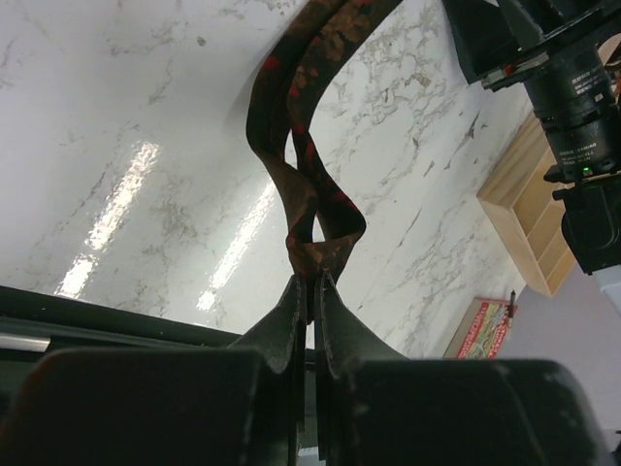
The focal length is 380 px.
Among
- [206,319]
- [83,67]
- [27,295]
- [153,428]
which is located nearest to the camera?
[153,428]

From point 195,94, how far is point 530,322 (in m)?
0.849

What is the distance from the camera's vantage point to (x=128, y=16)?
0.206 m

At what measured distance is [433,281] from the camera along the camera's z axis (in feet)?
1.798

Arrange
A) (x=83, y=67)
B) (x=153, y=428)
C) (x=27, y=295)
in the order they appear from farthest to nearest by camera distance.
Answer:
1. (x=27, y=295)
2. (x=83, y=67)
3. (x=153, y=428)

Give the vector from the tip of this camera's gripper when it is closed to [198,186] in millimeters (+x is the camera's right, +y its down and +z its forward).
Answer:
(-82, -53, 123)

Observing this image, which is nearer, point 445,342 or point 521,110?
point 521,110

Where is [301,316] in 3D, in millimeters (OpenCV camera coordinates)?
(-4, 22, 101)

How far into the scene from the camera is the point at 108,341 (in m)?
0.273

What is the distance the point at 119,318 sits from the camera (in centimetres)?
27.6

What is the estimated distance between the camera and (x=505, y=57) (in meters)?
0.352

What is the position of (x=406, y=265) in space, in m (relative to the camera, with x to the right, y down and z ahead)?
(0.115, 0.039, 0.486)

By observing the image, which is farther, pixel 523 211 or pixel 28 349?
pixel 523 211

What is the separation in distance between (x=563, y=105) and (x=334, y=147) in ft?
0.646

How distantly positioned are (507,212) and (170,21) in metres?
0.457

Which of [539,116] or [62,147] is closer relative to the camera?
[62,147]

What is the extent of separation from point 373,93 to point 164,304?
249mm

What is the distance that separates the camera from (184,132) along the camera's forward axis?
0.251m

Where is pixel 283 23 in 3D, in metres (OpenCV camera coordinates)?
(-0.022, -0.146, 0.261)

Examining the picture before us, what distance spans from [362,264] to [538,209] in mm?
323

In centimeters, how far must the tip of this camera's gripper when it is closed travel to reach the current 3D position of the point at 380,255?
30.4

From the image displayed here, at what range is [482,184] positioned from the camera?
0.524 meters

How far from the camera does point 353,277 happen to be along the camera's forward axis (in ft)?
1.404

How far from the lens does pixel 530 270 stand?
709 mm

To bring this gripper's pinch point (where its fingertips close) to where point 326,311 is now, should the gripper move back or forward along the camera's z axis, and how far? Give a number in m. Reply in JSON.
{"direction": "back", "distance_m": 0.046}

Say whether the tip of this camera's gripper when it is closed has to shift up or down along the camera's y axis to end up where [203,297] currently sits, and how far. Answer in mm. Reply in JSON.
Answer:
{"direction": "down", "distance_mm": 33}
